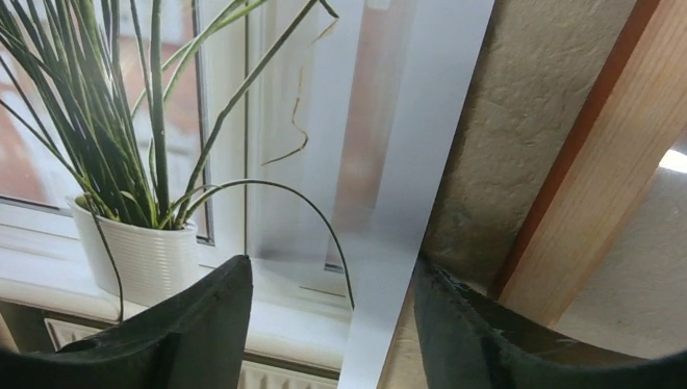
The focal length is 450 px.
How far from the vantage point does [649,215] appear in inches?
4.42

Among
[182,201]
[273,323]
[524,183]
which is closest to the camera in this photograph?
[524,183]

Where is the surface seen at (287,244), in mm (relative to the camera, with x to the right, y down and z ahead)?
(-19, 17, 152)

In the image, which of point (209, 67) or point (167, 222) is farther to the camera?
point (167, 222)

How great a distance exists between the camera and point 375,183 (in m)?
0.131

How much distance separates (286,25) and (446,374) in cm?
9.2

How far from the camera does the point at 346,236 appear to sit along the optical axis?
14.4cm

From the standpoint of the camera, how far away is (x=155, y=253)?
15.0 centimetres

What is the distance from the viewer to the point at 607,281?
12.7 centimetres

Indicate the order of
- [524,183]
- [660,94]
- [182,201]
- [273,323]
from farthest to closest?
[273,323] → [182,201] → [524,183] → [660,94]

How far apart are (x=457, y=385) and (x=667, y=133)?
0.236 ft

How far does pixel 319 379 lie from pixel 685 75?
16.6 centimetres

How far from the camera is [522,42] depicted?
10.2 centimetres

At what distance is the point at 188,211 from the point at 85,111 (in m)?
0.043

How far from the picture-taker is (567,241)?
12.2 centimetres

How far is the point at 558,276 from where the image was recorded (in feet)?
0.424

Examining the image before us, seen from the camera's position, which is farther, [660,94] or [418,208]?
[418,208]

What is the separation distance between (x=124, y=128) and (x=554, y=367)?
0.406 ft

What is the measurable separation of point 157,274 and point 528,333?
0.121 metres

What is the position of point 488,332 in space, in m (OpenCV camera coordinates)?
(0.026, 0.025, 0.082)

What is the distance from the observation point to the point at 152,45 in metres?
0.121

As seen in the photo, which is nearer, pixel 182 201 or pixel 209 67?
pixel 209 67

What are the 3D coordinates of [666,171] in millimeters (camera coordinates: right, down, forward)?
(75, -5, 105)
